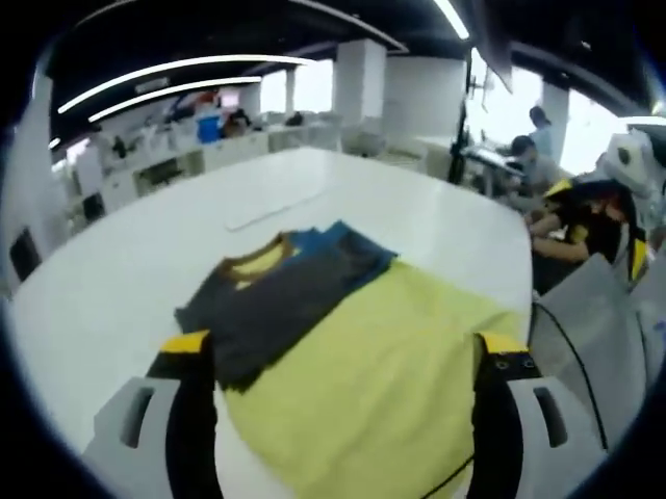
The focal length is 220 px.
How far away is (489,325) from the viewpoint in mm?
248

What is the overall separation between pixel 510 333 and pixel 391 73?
5453 millimetres

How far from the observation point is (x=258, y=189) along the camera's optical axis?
632 mm

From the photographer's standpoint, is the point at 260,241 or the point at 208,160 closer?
the point at 260,241

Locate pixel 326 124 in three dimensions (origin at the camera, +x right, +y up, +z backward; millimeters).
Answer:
(-197, 1515, -2513)

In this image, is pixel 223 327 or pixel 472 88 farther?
pixel 472 88

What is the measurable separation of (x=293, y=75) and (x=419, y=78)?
326.1 cm

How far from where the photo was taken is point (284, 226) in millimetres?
460

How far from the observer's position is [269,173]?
0.77 metres

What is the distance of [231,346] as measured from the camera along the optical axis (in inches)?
8.36

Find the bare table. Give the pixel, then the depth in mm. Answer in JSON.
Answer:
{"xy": [156, 250], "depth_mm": 362}

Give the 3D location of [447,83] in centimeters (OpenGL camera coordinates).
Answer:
(218.3, 329.1, -326.5)

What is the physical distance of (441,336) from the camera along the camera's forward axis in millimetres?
243

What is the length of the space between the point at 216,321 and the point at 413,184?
0.69 metres

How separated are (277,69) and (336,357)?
21.944ft

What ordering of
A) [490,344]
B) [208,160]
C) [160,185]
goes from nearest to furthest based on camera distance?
[490,344], [208,160], [160,185]

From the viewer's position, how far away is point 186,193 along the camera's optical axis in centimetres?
61.9

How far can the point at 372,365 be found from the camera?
216 mm
